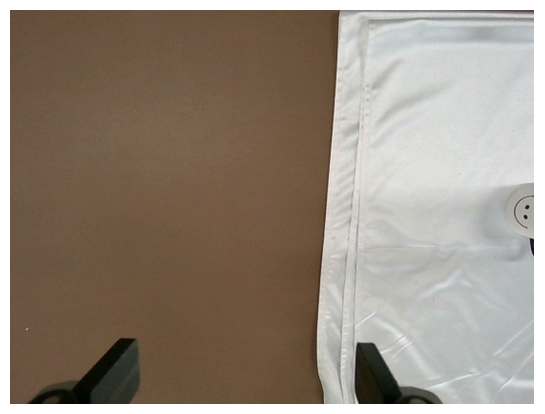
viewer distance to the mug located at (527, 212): 545 mm.
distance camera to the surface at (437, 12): 567 mm.
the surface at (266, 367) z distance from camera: 648 mm.
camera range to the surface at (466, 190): 601 mm.
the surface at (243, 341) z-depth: 643 mm.
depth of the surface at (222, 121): 598 mm.
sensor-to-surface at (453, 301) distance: 624 mm.
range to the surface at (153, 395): 659 mm.
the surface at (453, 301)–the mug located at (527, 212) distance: 186 mm.
